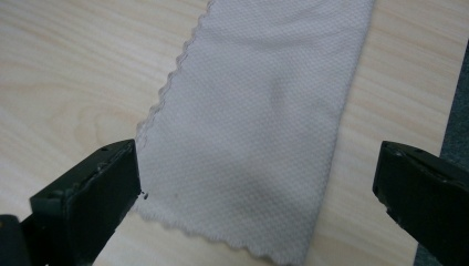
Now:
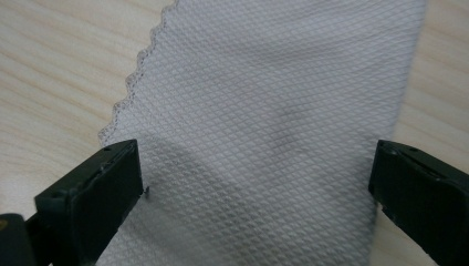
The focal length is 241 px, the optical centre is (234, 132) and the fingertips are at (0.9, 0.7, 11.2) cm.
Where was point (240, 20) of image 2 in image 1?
[250, 23]
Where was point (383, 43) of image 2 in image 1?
[343, 37]
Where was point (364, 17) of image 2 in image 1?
[331, 21]
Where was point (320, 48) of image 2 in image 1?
[302, 40]
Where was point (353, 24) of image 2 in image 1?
[324, 26]
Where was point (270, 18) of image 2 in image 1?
[269, 22]
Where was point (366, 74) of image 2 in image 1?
[331, 56]
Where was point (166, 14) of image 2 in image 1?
[202, 19]
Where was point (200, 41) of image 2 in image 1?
[224, 36]
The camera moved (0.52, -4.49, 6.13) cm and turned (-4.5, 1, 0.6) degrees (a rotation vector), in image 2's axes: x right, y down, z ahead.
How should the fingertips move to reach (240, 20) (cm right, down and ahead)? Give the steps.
Match in image 1: (250, 23)
Lens distortion: small
Without the rotation = (250, 23) rotated by (4.5, -1, -0.6) degrees = (245, -1)
Shift in y = -1 − 20 = -21 px
Pixels from centre = -1 − 132 = -133 px
Depth = (focal length × move down − pixels from centre × move ahead) / shift = (241 × (-4.49) − (-133) × 6.13) / (-21) = (-1082.09 − (-815.29)) / (-21) = -266.8 / (-21) = 12.7 cm
Right of the camera = (x − centre x) × depth / focal length = (240 − 234) × 12.7 / 241 = 0.3 cm
Down from the camera = (y − centre y) × depth / focal length = (20 − 132) × 12.7 / 241 = -5.9 cm
From the fingertips = (right, down, depth) − fingertips = (0.3, -5.9, 12.7) − (0.9, 0.7, 11.2) = (-0.6, -6.6, 1.5) cm
Is that point where the fingertips would close? no
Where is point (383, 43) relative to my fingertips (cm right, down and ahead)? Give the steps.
Match in image 1: (343, 37)
Lens distortion: small
Without the rotation = (343, 37) rotated by (4.5, -1, -0.6) degrees = (341, 14)
Shift in x = 341 − 383 = -42 px
Pixels from centre = 341 − 234 = 107 px
Depth = (focal length × move right − pixels from centre × move ahead) / shift = (241 × 0.52 − 107 × 6.13) / (-42) = (125.32 − 655.91) / (-42) = -530.59 / (-42) = 12.6 cm
Right of the camera = (x − centre x) × depth / focal length = (383 − 234) × 12.6 / 241 = 7.8 cm
Down from the camera = (y − centre y) × depth / focal length = (43 − 132) × 12.6 / 241 = -4.7 cm
From the fingertips = (right, down, depth) − fingertips = (7.8, -4.7, 12.6) − (0.9, 0.7, 11.2) = (6.9, -5.4, 1.4) cm
Is that point where the fingertips would close? no
